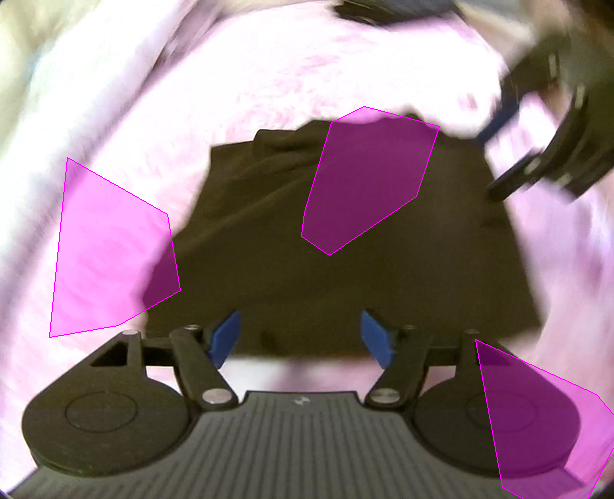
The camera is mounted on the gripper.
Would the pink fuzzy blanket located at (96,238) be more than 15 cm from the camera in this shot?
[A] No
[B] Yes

[B] Yes

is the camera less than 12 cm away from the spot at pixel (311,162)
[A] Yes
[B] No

[B] No

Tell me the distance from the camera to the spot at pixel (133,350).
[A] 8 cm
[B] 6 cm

[A] 8 cm

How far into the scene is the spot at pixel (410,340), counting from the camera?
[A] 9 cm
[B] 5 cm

[A] 9 cm

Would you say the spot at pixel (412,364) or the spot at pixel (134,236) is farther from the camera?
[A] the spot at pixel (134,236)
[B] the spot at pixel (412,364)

[A] the spot at pixel (134,236)

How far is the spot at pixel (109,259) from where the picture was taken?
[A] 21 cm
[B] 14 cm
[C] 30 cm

[C] 30 cm

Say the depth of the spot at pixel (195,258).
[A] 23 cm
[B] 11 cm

[A] 23 cm

